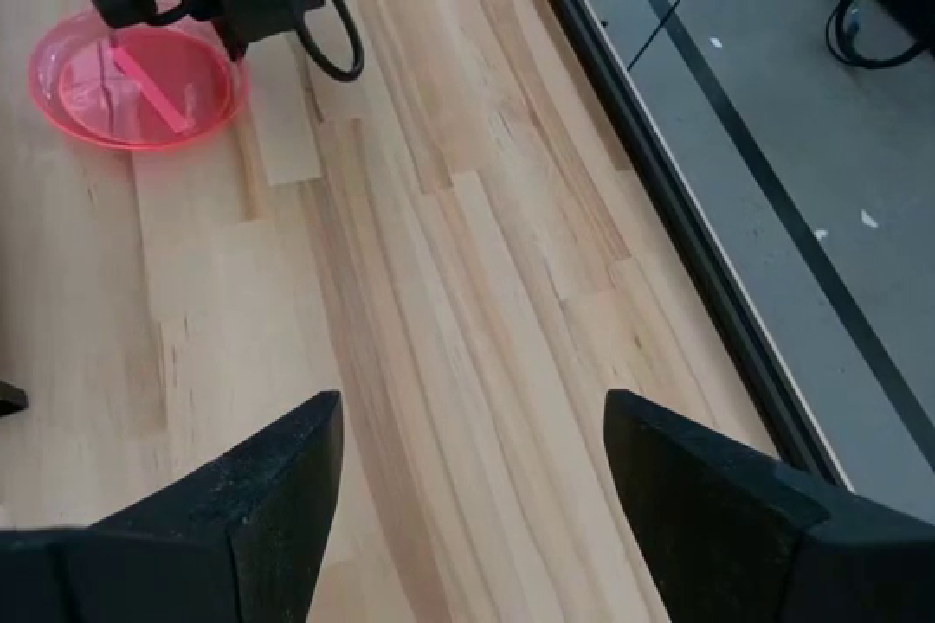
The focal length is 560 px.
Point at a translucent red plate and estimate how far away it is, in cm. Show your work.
Location: (141, 85)
Endpoints: (30, 73), (244, 92)
Apparent size = √((244 − 30)² + (92 − 73)²) = 215 px
Physical size ≈ 15.7 cm
Depth = focal length × physical size / apparent size = 560 × 15.7 / 215 = 40.9 cm
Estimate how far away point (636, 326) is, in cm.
40.9
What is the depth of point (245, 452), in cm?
7.7
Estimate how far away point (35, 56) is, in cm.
42.8
